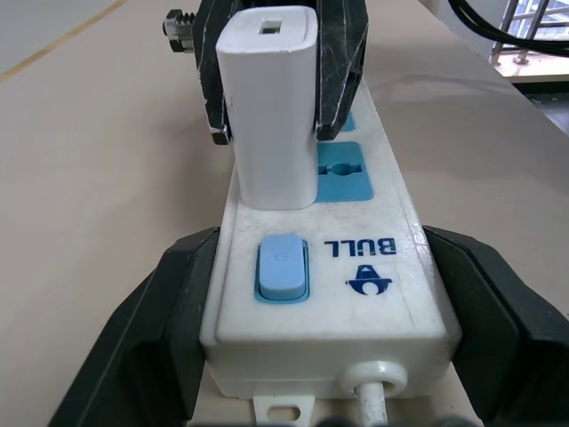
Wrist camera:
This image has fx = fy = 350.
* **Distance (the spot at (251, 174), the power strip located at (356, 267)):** 3.6 centimetres
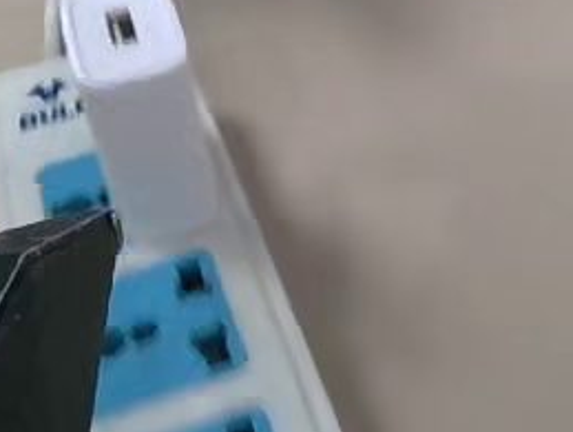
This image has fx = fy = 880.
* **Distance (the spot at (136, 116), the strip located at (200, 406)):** 6.2 centimetres
